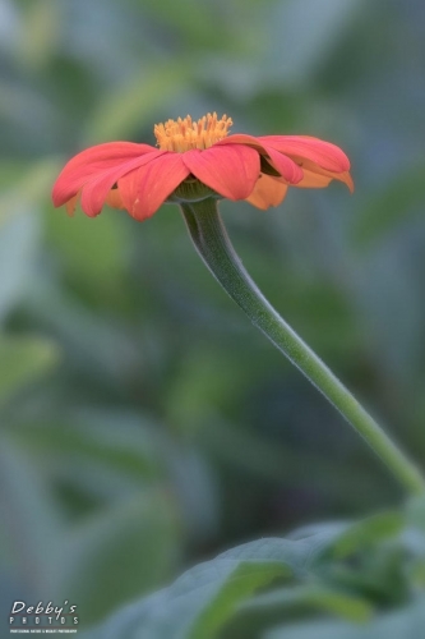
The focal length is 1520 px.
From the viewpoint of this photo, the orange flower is 34.8 cm away.
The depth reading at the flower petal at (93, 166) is 37.1 cm.
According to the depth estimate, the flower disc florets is 40.0 cm from the camera.
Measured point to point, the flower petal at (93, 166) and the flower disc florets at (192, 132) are 3.9 cm apart.
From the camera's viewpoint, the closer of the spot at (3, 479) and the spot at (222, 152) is the spot at (222, 152).
